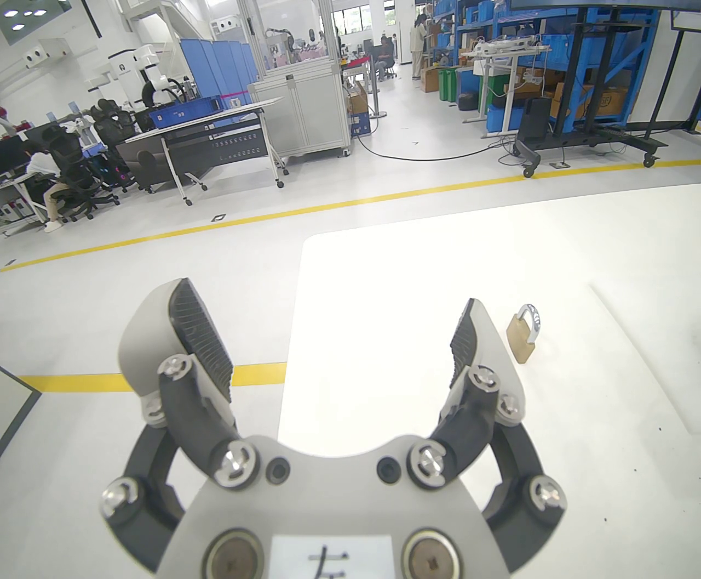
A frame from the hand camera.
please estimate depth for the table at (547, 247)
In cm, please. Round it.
39 centimetres
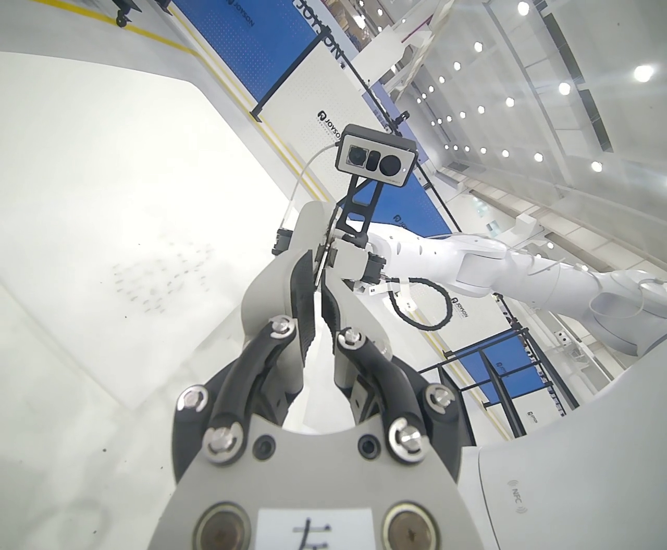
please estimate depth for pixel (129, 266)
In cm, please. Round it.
25 centimetres
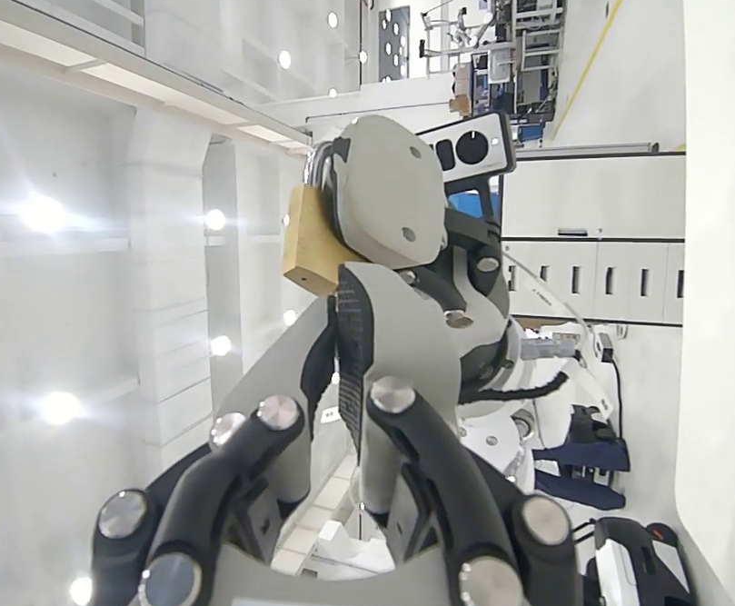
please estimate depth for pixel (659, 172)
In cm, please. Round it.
185 centimetres
